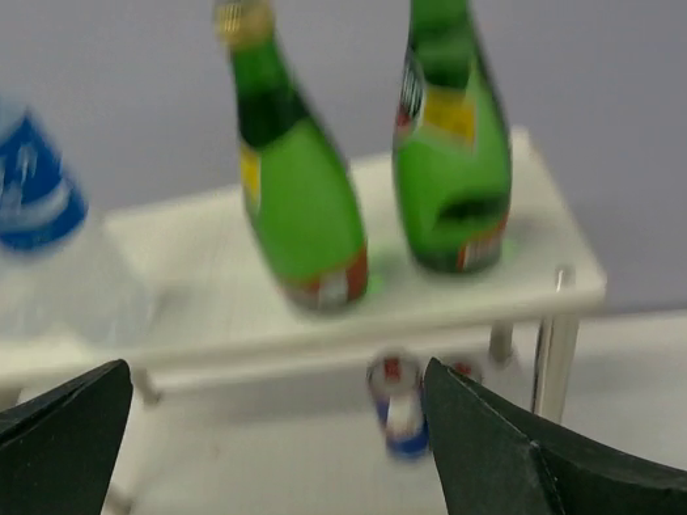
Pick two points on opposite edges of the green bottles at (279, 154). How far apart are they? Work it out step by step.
Actual span ≈ 5.1 cm
Edges: (240, 165), (331, 140)
Apparent span = √((331 − 240)² + (165 − 140)²) = 94 px
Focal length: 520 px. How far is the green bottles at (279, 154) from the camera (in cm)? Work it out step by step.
Depth = focal length × actual span / apparent span = 520 × 5.1 / 94 = 28.2 cm
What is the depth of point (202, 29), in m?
0.466
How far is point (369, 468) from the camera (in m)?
0.573
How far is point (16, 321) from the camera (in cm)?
40.2
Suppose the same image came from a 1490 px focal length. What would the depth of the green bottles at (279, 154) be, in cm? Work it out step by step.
Depth = focal length × actual span / apparent span = 1490 × 5.1 / 94 = 80.8 cm
